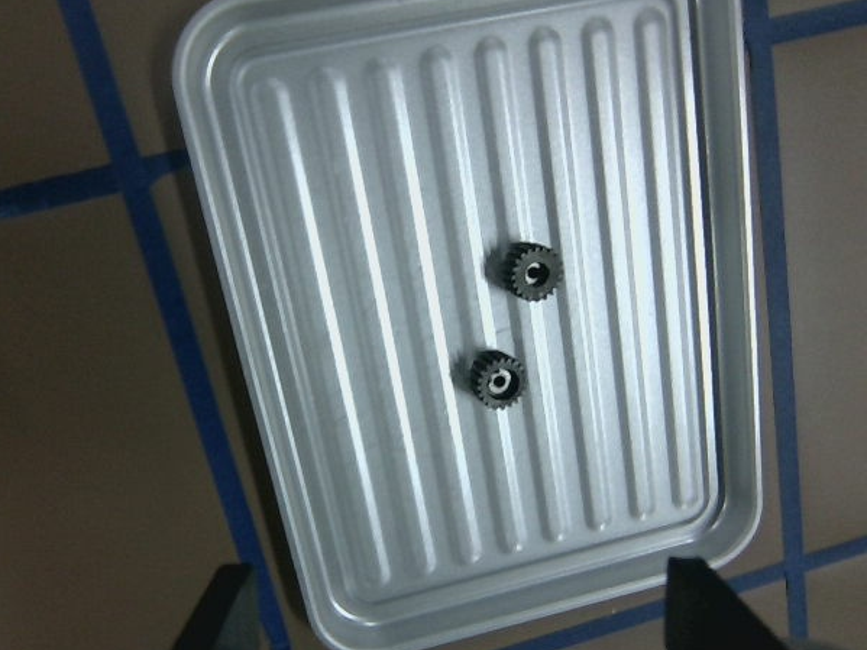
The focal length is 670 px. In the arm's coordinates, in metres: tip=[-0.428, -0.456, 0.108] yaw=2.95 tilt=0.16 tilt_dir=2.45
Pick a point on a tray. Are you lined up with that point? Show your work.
Tray: at (317, 346)
Spot straight below the gripper: (395, 422)
Offset right in the image ≈ -0.030 m
Offset up in the image ≈ 0.034 m
Image right, in the arm's axes = (cos(yaw), sin(yaw)) = (cos(2.95), sin(2.95)) = (-0.982, 0.190)
Image up, in the arm's axes = (-sin(yaw), cos(yaw)) = (-0.190, -0.982)
Move = offset right × image right + offset up × image up = -0.030 × (-0.982, 0.190) + 0.034 × (-0.190, -0.982) = (0.023, -0.039) m
Goal = tip + move = (-0.428, -0.456) + (0.023, -0.039) = (-0.405, -0.495) m
Distance to move = √(0.023² + (-0.039)²) = 0.045 m
Lined up (within 0.02 m)? 0.045 ≥ 0.02, so no
